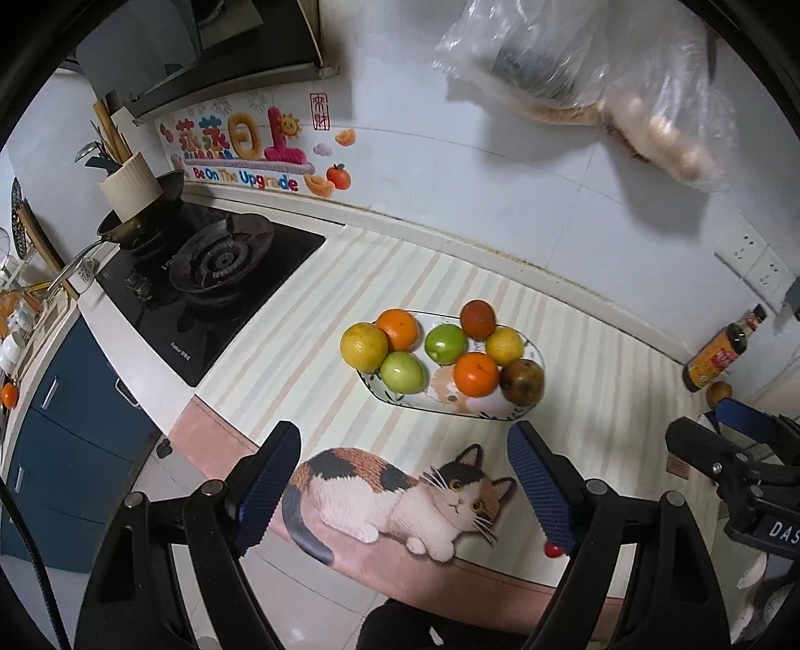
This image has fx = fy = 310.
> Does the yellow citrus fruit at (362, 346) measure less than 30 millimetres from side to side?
No
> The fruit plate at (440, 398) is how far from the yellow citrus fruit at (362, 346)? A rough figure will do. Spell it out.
One hundred thirty-one millimetres
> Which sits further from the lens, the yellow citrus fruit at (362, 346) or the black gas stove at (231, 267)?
The black gas stove
